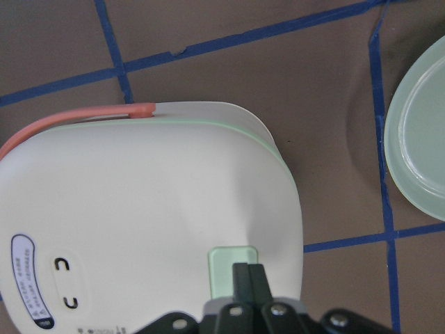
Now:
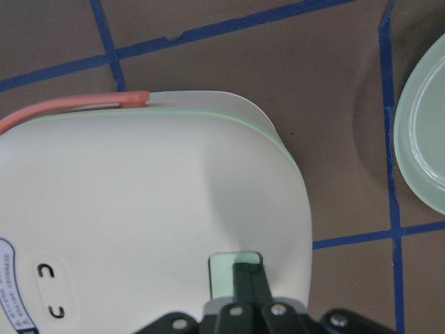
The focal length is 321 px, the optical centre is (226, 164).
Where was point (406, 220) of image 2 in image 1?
[399, 223]
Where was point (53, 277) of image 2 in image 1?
[68, 270]
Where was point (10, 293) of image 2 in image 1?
[29, 285]
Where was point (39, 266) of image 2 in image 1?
[56, 260]
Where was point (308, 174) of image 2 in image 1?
[304, 179]
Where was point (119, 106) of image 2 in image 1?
[129, 116]
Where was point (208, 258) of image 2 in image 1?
[209, 252]
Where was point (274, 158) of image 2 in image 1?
[269, 163]
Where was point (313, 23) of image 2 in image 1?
[308, 38]
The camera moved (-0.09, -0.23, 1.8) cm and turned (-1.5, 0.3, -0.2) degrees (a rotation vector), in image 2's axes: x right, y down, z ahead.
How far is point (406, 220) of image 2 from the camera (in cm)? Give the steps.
In image 1: (399, 223)
Lens distortion: small
Corrected for the turn = (399, 223) rotated by (1.5, -0.3, 0.2) degrees = (396, 215)
Parallax in x = 396 - 406 = -10 px
Pixels from centre = 396 - 226 = 170 px
Depth = (focal length × move right - pixels from centre × move ahead) / parallax = (321 × (-0.09) - 170 × 1.8) / (-10) = (-28.89 - 306) / (-10) = -334.89 / (-10) = 33.5 cm
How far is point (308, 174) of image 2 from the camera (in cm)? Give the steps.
In image 1: (304, 179)
Lens distortion: small
Corrected for the turn = (304, 179) rotated by (1.5, -0.3, 0.2) degrees = (302, 171)
Parallax in x = 302 - 308 = -6 px, too small to triangulate
Depth by eye ≈ 32.7 cm
